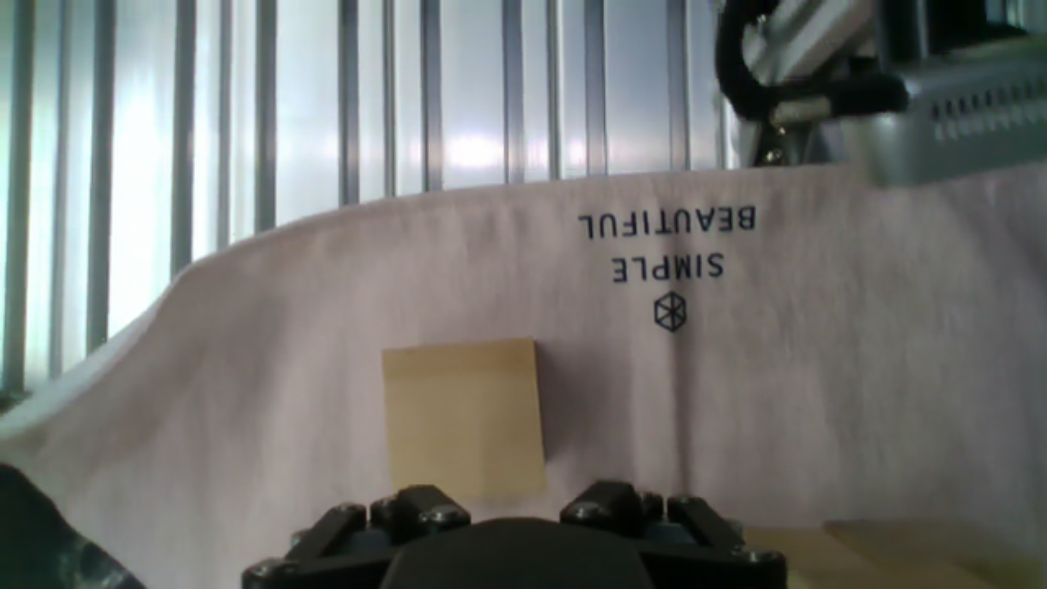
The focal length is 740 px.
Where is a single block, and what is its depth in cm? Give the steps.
Location: (463, 418)
Edge pixels: (387, 432), (540, 420)
Apparent span = √((540 − 387)² + (432 − 420)²) = 153 px
Real span ≈ 5.9 cm
Distance from the camera = focal length × real span ÷ apparent span = 740 × 5.9 ÷ 153 = 28.5 cm
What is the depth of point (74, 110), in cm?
35.4
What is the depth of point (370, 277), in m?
0.333
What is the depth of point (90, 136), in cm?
35.3
